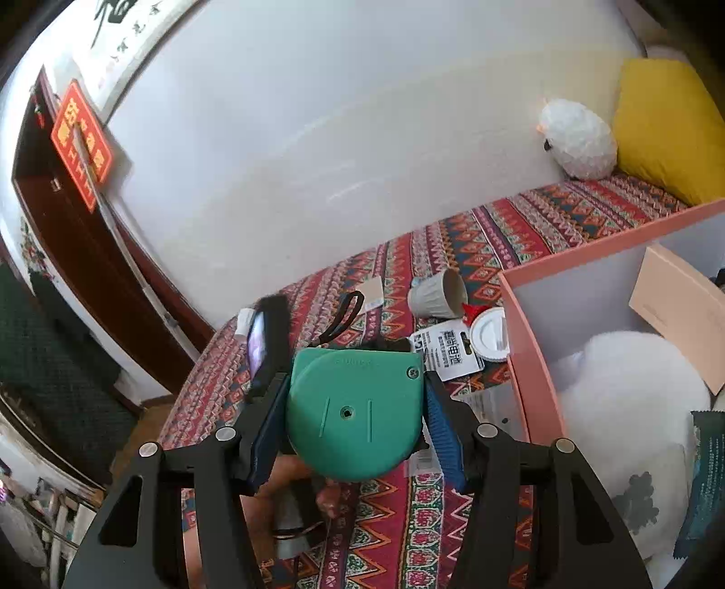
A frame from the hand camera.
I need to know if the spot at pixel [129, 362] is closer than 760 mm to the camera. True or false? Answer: False
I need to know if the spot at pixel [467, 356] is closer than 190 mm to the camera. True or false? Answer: False
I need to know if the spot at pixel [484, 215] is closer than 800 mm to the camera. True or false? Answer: True
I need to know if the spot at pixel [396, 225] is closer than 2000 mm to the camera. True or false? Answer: True
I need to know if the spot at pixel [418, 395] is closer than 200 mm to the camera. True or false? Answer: True
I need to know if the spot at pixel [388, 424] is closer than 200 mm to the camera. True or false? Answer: True
